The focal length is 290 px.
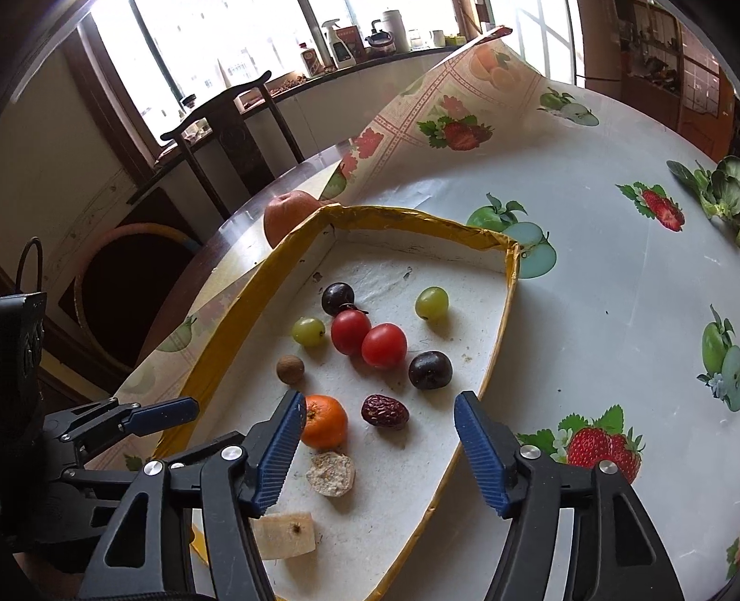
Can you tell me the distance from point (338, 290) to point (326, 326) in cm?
3.3

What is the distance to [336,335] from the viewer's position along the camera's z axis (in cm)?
20.1

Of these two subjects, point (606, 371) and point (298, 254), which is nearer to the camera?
point (606, 371)

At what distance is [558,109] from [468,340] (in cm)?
35.4

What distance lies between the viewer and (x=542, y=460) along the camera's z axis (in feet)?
0.20

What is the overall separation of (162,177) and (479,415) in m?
1.23

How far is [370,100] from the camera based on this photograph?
1064 mm

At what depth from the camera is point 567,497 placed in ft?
0.17

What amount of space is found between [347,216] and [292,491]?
0.23 meters

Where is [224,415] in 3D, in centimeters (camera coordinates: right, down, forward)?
(-12.2, 9.4, 20.5)

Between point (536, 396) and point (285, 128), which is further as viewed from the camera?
point (285, 128)

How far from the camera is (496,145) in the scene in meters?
0.28

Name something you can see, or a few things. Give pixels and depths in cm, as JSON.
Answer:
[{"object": "dark wooden chair", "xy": [229, 123], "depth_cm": 81.5}, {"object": "red date", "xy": [384, 411], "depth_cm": 16.2}, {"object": "round counter", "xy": [606, 302], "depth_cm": 16.9}, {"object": "mandarin", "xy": [323, 420], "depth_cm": 15.8}]

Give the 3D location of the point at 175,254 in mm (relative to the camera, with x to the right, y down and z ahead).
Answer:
(-816, -205, 1010)

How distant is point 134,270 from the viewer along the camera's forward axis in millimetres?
930

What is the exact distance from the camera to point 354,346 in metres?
0.20

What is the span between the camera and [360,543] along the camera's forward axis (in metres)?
0.13

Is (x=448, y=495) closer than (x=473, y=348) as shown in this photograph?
Yes
